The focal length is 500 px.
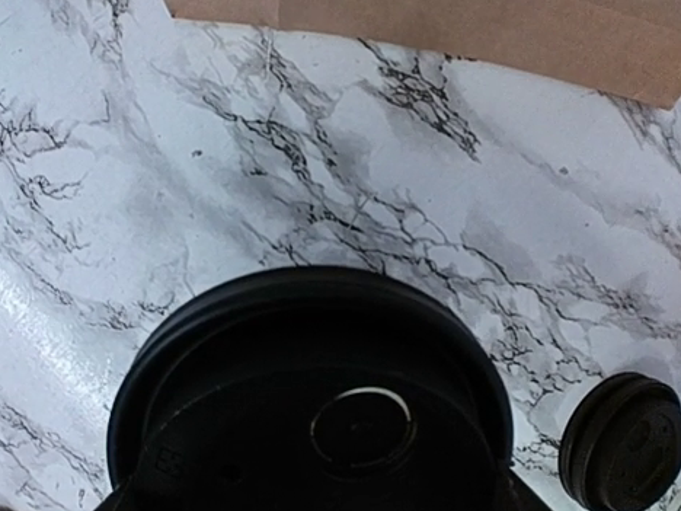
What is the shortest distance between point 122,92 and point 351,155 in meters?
0.123

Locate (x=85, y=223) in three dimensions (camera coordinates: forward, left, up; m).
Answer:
(0.230, 0.128, 0.016)

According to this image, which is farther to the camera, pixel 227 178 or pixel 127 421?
pixel 227 178

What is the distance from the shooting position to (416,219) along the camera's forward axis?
0.253 m

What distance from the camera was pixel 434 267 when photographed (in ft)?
0.835

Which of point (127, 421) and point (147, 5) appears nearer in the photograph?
point (127, 421)

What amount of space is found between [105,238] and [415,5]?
0.615 ft

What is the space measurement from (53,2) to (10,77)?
5.0cm

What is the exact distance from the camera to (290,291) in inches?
3.28

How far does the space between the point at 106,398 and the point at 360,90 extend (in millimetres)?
205

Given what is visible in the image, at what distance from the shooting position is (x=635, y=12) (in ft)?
0.596

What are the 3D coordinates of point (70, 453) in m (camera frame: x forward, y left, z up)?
(0.227, 0.143, -0.107)

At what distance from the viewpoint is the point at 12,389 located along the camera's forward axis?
0.732 ft

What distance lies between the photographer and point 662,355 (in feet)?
0.909

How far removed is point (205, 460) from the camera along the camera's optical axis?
0.253 ft

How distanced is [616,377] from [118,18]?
0.351 meters

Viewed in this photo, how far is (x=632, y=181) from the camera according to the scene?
273mm

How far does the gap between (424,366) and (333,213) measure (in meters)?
0.170

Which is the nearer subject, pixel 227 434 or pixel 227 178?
pixel 227 434

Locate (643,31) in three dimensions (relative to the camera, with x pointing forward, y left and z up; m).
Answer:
(0.213, -0.161, 0.116)

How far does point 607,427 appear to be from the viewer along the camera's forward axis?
0.241m
